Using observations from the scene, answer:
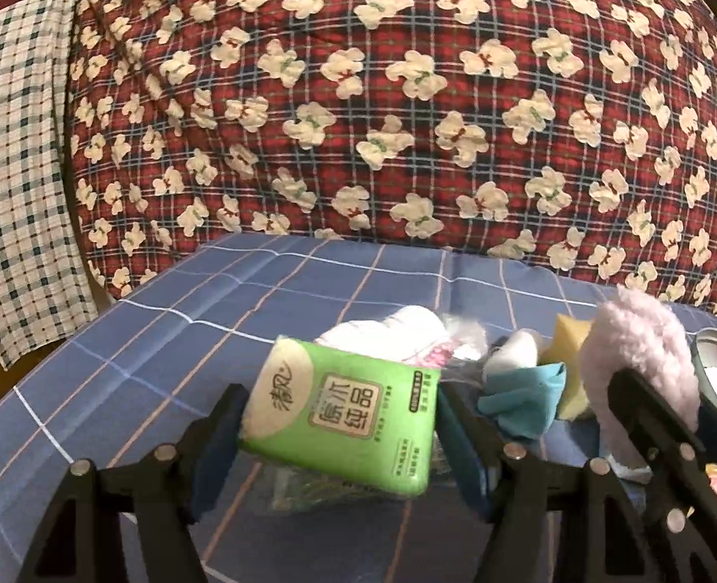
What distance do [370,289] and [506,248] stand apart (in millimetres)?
238

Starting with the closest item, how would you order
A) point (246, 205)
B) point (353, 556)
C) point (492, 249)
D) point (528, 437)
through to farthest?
point (353, 556), point (528, 437), point (492, 249), point (246, 205)

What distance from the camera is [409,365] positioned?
11.8 cm

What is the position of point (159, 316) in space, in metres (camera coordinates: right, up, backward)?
(-0.211, -0.025, -0.287)

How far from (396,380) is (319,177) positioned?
15.56 inches

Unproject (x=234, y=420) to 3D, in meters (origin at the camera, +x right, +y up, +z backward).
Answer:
(-0.041, -0.043, -0.094)

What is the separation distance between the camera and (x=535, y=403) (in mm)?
178

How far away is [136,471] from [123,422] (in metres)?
0.163

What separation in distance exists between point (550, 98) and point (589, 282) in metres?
0.291

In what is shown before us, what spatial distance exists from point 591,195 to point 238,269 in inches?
20.49

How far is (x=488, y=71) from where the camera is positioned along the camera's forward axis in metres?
0.310

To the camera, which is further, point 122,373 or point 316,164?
point 316,164

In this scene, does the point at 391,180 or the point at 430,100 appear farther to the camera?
the point at 391,180

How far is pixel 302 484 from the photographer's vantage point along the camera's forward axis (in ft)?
0.438

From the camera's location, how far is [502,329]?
29.7cm

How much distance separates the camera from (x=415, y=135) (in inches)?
14.99

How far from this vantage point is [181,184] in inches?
20.84

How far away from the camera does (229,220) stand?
0.545m

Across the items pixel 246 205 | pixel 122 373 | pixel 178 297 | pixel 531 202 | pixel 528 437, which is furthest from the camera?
pixel 246 205

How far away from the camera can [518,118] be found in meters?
0.333

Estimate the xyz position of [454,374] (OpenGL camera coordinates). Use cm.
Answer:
(7.6, -6.4, -23.4)

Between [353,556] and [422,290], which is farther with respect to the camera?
[422,290]

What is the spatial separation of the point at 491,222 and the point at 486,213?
15 millimetres
